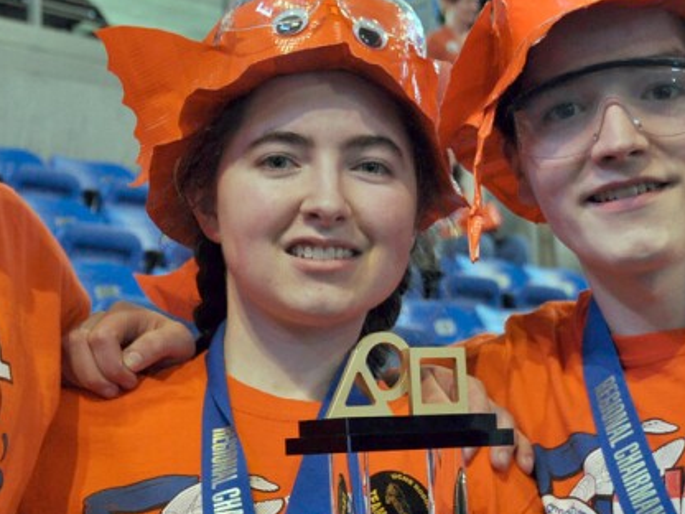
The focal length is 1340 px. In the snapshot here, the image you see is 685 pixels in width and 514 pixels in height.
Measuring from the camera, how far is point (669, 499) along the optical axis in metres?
1.57

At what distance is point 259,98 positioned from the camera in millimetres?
1748

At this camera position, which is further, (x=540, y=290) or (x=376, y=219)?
(x=540, y=290)

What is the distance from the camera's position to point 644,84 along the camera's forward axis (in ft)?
5.37

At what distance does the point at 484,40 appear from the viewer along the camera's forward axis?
1.75 metres

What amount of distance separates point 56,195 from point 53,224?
0.80 metres

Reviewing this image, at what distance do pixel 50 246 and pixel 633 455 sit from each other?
0.81 meters

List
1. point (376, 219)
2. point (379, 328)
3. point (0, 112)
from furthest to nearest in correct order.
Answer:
point (0, 112) → point (379, 328) → point (376, 219)

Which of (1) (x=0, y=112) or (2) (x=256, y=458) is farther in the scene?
(1) (x=0, y=112)

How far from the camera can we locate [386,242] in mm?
1657

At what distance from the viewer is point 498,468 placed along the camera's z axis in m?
1.66

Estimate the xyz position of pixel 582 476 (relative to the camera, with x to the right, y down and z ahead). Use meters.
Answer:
(0.29, 0.27, 1.65)

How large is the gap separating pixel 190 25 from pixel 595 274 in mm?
6725

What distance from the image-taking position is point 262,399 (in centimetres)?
172

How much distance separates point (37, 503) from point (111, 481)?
0.10 m

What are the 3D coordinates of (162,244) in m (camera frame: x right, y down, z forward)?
(-0.62, -0.04, 4.57)

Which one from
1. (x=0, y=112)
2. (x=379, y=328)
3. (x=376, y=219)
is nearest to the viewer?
(x=376, y=219)

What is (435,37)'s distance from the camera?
5274 mm

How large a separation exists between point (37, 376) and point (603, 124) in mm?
756

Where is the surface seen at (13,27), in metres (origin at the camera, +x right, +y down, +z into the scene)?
(-1.55, -1.08, 6.25)

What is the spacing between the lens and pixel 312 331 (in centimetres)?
175

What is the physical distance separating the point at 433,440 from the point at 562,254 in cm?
644

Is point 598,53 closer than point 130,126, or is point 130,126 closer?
point 598,53
